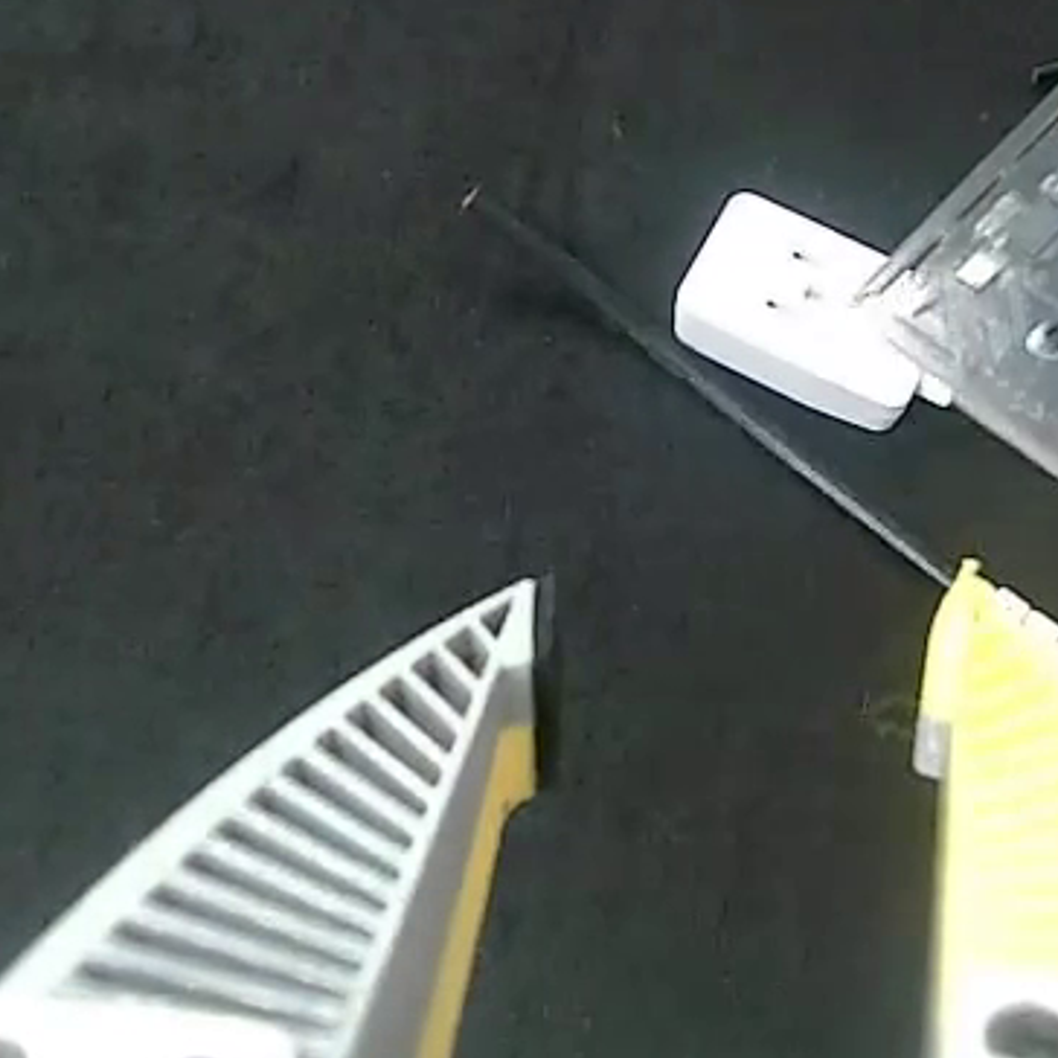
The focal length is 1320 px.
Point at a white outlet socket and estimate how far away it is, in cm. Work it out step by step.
Position in the image: (783, 300)
Edges: (773, 392), (846, 237)
Size in pixels = sqrt((846 - 773)**2 + (392 - 237)**2) = 171 px
Real size ~ 3.4 cm
Depth = focal length * real size / size in pixels = 1320 * 3.4 / 171 = 26.2 cm
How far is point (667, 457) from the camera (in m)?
0.263
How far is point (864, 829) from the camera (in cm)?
24.0
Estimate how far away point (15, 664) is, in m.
0.251
